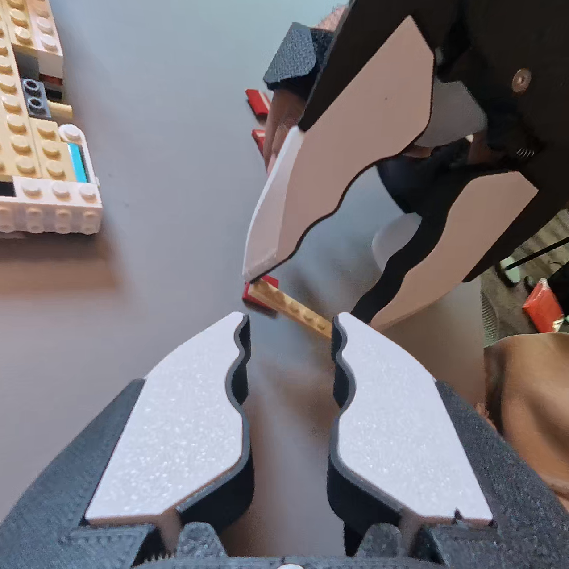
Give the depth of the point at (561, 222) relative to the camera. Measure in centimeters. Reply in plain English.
Along the camera's viewing axis, the point at (561, 222) is 310.8 centimeters out.
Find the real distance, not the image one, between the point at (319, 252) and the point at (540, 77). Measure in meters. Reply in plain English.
As the crow flies, the point at (319, 252) to the point at (540, 77) is 0.122 meters.
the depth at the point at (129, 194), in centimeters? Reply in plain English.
The point at (129, 194) lies at roughly 16.6 centimeters from the camera.
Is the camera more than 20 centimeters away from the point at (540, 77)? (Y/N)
N
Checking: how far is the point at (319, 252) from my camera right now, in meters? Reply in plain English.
The point at (319, 252) is at a depth of 0.217 meters.
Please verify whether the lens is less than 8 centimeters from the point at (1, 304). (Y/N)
N
